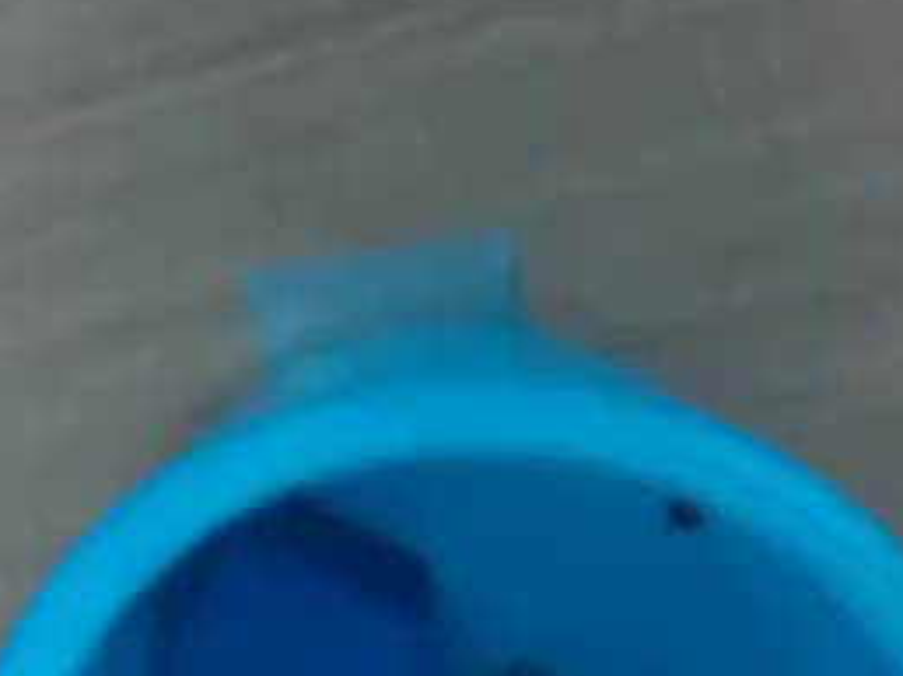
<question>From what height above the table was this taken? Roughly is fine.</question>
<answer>26 centimetres</answer>
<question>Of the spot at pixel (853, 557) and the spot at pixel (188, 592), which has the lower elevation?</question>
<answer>the spot at pixel (188, 592)</answer>
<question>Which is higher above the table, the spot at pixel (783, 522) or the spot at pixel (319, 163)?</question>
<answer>the spot at pixel (783, 522)</answer>
